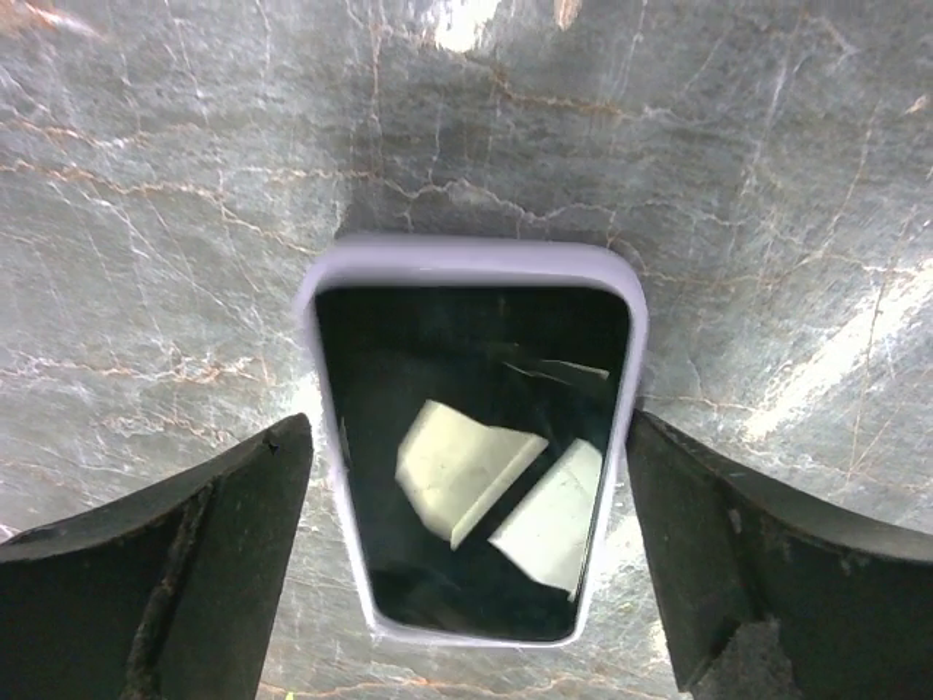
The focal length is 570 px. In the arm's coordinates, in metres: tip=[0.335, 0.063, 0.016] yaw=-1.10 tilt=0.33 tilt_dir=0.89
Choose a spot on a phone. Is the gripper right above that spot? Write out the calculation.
Phone: at (474, 467)
Spot straight below the gripper: (468, 423)
Gap right in the image ≈ 0.003 m
Gap up in the image ≈ -0.005 m
Image right, in the arm's axes = (cos(yaw), sin(yaw)) = (cos(-1.10), sin(-1.10)) = (0.454, -0.891)
Image up, in the arm's axes = (-sin(yaw), cos(yaw)) = (0.891, 0.454)
Move = gap right * image right + gap up * image up = 0.003 * (0.454, -0.891) + (-0.005) * (0.891, 0.454) = (-0.003, -0.005) m
New position = tip + move = (0.335, 0.063) + (-0.003, -0.005) = (0.332, 0.058) m
Distance to move = sqrt((-0.003)^2 + (-0.005)^2) = 0.006 m
Lined up (within 0.02 m)? 0.006 < 0.02, so yes
